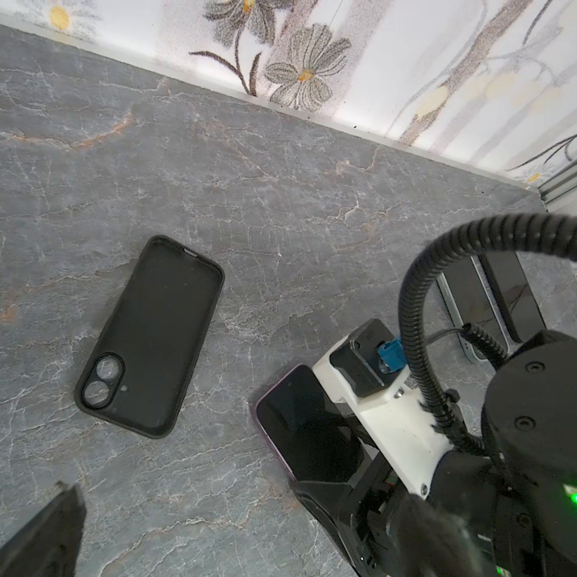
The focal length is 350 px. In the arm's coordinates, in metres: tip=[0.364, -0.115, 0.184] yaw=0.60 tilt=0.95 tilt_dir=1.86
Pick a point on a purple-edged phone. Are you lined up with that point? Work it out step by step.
Purple-edged phone: at (300, 422)
Where the gripper would land if it went straight down: (139, 490)
Error right in the image: about 0.130 m
Error up in the image: about 0.047 m
Image right, in the arm's axes = (cos(yaw), sin(yaw)) = (cos(0.60), sin(0.60)) = (0.825, 0.565)
Image up, in the arm's axes = (-sin(yaw), cos(yaw)) = (-0.565, 0.825)
Move = error right * image right + error up * image up = 0.130 * (0.825, 0.565) + 0.047 * (-0.565, 0.825) = (0.081, 0.112) m
Target = tip + move = (0.364, -0.115) + (0.081, 0.112) = (0.445, -0.003) m
Distance to move = sqrt(0.081^2 + 0.112^2) = 0.138 m
Lined up (within 0.02 m)? 0.138 >= 0.02, so no
